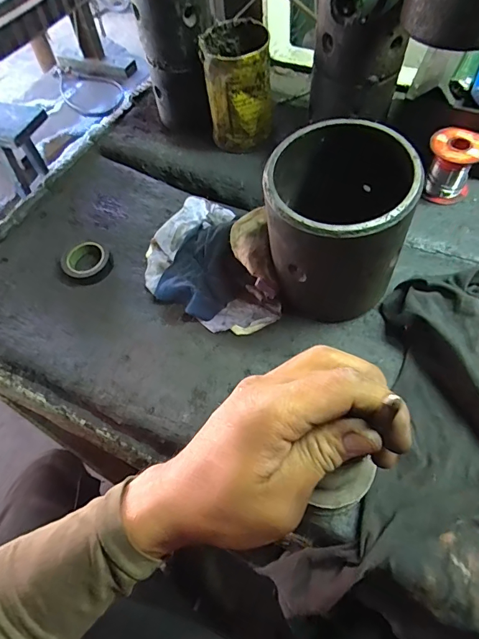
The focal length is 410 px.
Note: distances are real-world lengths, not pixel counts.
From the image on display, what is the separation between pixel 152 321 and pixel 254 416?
0.228m

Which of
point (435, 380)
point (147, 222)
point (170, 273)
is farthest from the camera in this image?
point (147, 222)

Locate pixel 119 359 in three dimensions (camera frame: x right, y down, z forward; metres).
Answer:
(-0.111, 0.037, 0.380)

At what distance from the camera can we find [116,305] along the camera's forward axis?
0.413 m

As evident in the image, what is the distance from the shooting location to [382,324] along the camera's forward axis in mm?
379

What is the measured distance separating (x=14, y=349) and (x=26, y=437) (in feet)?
3.404

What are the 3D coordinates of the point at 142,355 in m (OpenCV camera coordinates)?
(-0.090, 0.033, 0.381)

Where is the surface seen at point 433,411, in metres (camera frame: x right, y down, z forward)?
(0.155, 0.074, 0.330)

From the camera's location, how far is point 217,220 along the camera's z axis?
1.454 feet

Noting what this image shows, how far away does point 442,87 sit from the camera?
40.1 centimetres

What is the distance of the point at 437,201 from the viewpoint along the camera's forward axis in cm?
43.2

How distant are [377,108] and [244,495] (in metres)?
0.409

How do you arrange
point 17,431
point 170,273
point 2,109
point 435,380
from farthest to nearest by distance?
point 2,109
point 17,431
point 170,273
point 435,380

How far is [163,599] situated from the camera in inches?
34.64

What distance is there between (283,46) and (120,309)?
0.447 m

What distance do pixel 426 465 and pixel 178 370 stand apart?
8.46 inches

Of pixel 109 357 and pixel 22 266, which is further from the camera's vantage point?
pixel 22 266

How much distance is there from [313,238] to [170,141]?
0.344m

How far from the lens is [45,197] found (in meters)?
0.496

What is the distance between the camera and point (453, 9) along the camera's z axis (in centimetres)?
30.4

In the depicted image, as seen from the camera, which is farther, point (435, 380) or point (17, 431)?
point (17, 431)

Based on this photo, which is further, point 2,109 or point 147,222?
point 2,109

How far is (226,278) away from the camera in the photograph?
406mm
